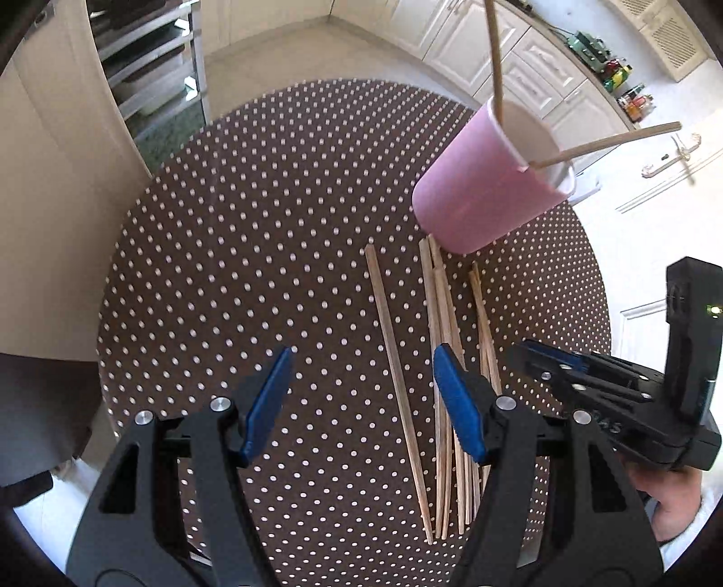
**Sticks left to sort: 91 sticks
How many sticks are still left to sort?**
91 sticks

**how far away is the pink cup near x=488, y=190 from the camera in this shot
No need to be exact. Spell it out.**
fifteen centimetres

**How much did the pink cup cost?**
The photo doesn't show what the cup cost, so I can't tell.

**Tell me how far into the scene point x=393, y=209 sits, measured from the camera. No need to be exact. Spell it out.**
twenty-two centimetres

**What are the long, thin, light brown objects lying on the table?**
Thin wooden sticks, like chopsticks

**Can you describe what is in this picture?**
A gripper with blue fingertips is above a round dark table with white dots, where thin wooden sticks lie near a pink cup holding more sticks, with another gripper at the right and kitchen cabinets behind.

